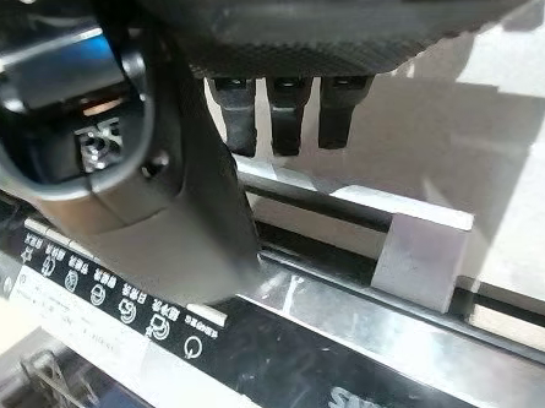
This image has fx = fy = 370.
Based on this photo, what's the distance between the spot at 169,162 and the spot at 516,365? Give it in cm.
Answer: ~10.1 cm
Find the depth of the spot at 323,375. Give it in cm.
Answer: ~11.6 cm
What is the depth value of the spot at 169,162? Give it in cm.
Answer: ~6.0 cm
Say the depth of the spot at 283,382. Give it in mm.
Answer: ~119 mm
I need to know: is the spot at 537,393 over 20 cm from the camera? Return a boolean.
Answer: false
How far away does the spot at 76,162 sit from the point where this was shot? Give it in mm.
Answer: ~58 mm
